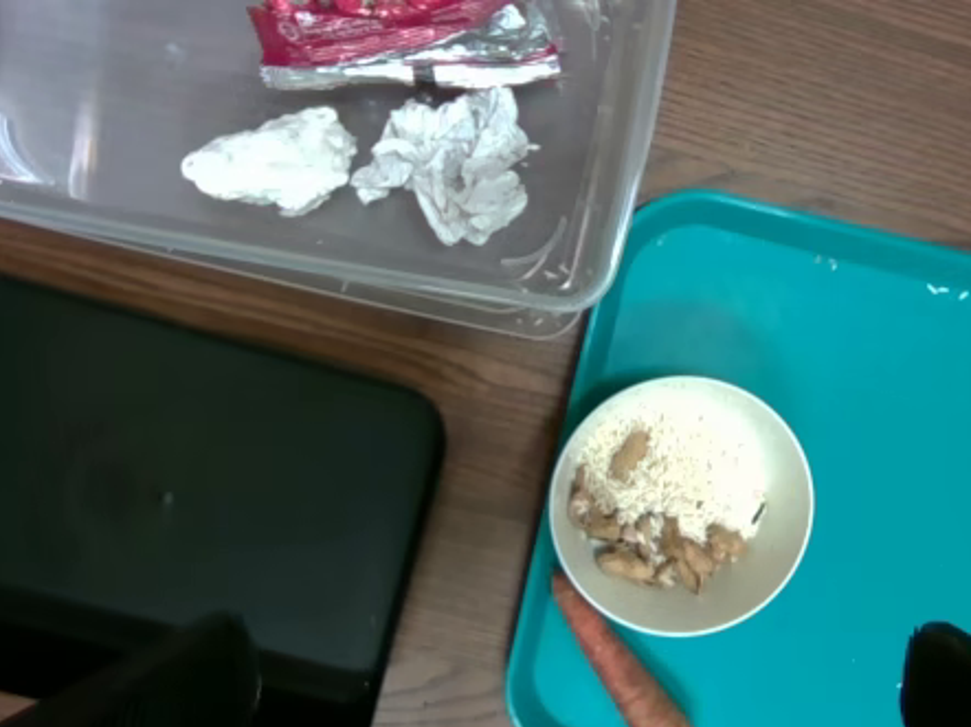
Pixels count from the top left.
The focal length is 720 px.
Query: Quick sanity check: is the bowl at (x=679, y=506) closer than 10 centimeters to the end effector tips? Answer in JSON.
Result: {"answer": false}
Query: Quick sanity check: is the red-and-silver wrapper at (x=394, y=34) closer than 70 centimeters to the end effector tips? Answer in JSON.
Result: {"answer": true}
